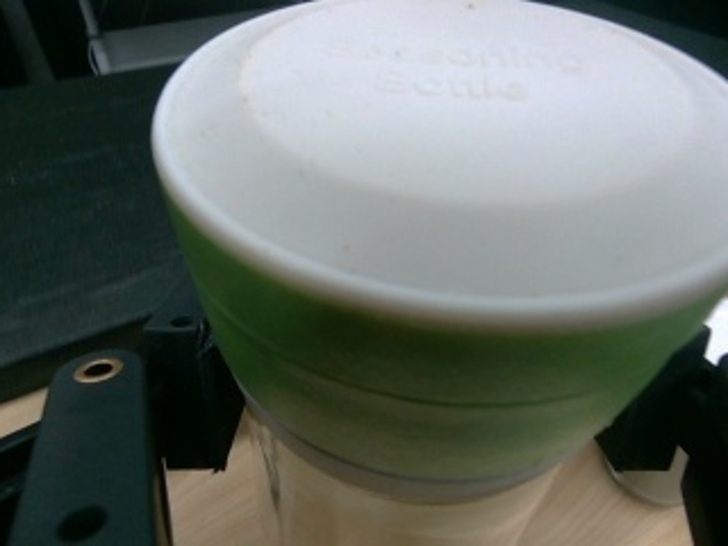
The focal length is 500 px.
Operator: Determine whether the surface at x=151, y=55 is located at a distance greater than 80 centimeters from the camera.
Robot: yes
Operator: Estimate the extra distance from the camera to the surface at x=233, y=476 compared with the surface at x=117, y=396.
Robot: 22.2 centimeters
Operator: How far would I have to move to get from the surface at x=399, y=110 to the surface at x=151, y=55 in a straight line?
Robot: 185.9 centimeters
